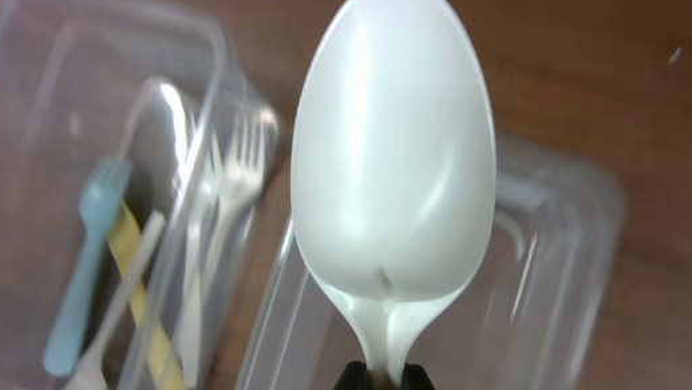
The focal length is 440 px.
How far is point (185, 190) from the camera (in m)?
0.297
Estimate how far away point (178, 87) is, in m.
0.306
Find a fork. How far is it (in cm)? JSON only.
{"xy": [103, 192], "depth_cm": 28.7}
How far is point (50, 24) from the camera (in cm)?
32.2
